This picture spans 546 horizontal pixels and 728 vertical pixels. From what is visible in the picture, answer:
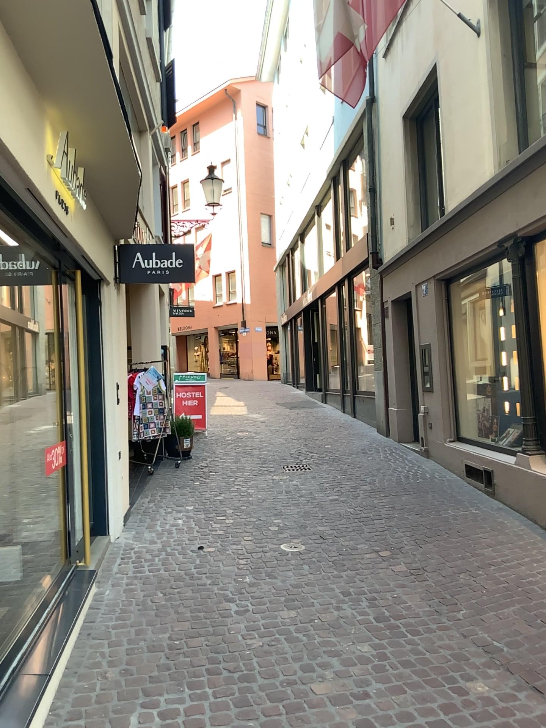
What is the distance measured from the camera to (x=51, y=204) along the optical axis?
3.17 meters

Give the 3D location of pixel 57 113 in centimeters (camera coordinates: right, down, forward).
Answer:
(-110, -125, 306)

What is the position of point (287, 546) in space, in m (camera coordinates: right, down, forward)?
(0.11, 1.52, 5.00)

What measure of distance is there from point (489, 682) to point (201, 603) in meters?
1.79

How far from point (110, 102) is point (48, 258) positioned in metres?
1.37

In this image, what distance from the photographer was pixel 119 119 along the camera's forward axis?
330 cm

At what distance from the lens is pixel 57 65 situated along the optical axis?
8.68 ft

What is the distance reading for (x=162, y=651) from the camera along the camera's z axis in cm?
332

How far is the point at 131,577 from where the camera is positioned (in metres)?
4.37

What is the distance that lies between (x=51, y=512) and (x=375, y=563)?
7.96 ft

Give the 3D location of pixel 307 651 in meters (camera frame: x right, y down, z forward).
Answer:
(0.18, 1.59, 3.33)

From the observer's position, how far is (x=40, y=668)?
278cm

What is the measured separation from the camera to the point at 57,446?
4188 millimetres

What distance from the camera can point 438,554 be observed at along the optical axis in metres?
4.78

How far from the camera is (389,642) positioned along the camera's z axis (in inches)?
135

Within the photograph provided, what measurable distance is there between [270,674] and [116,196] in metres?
3.31
